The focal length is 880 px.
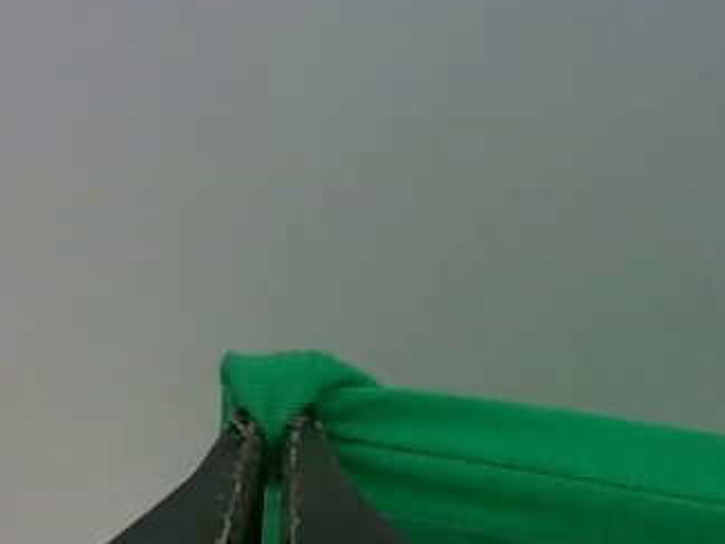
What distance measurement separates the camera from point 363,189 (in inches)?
14.28

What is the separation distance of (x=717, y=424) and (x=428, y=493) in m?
0.35

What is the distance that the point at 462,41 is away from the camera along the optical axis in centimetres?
32.9

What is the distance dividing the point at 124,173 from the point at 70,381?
11.9 cm

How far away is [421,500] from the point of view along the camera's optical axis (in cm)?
17.8

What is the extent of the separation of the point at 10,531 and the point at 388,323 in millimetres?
246

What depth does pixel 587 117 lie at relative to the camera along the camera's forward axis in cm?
35.4

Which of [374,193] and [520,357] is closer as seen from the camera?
[374,193]

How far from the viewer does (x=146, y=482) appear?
1.487ft

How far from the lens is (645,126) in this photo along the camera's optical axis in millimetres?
360

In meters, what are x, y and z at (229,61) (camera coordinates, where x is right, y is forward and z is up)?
(-0.049, 0.323, 0.077)

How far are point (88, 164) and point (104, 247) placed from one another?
1.58 inches

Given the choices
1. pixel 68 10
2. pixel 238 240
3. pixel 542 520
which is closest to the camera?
pixel 542 520

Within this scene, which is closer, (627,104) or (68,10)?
(68,10)

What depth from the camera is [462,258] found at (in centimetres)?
39.0

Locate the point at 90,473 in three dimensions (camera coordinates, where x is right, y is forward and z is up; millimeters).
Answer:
(-142, 444, -105)

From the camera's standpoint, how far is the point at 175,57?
0.32m

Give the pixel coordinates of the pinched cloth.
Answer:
[289,383]
